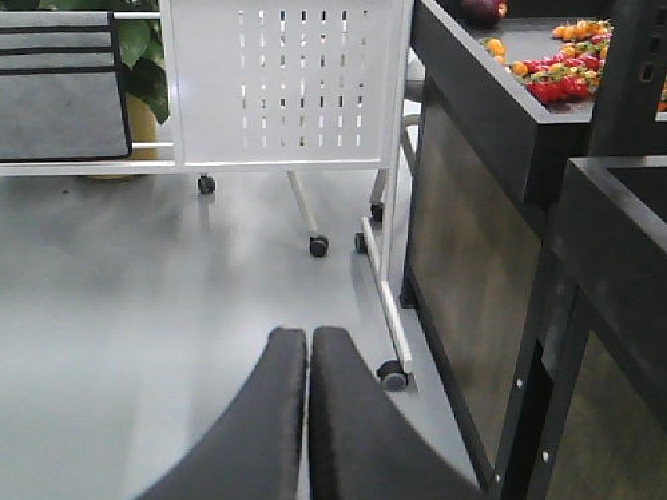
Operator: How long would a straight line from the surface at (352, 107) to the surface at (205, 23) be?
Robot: 0.34 m
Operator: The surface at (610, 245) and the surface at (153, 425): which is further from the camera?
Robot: The surface at (153, 425)
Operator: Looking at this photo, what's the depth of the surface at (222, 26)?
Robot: 1.24 m
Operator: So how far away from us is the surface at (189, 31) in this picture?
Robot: 1.24 m
